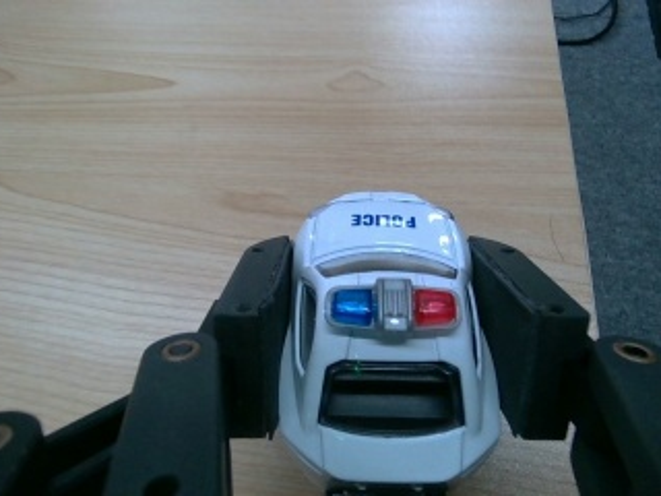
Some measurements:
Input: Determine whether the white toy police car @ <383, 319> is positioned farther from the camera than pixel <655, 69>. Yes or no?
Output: No
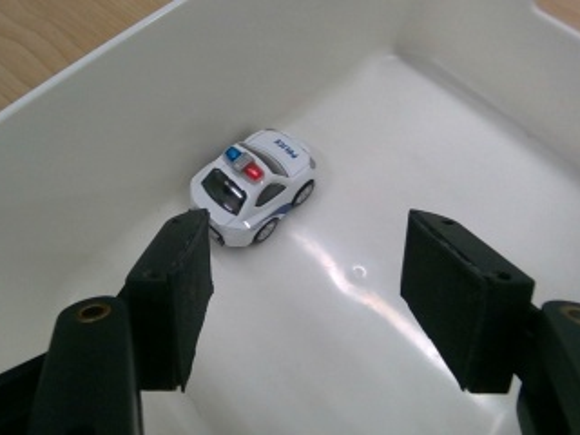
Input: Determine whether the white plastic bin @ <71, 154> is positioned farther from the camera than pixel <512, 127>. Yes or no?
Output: No
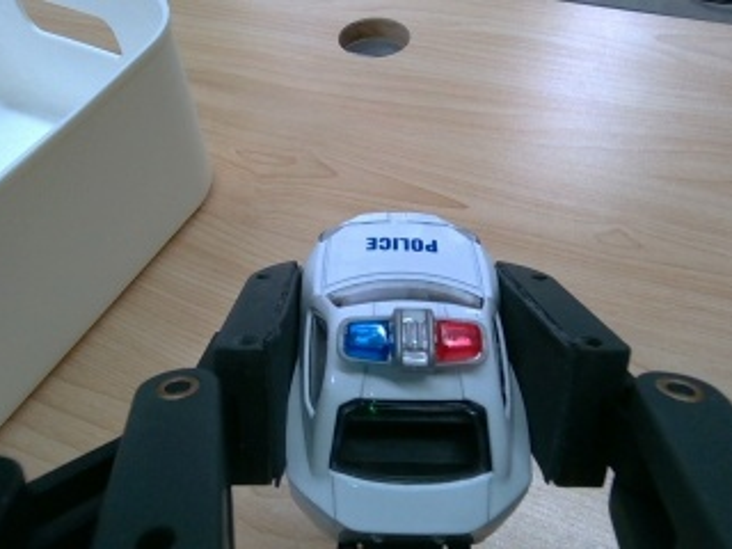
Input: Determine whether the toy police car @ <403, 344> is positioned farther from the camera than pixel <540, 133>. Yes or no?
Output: No
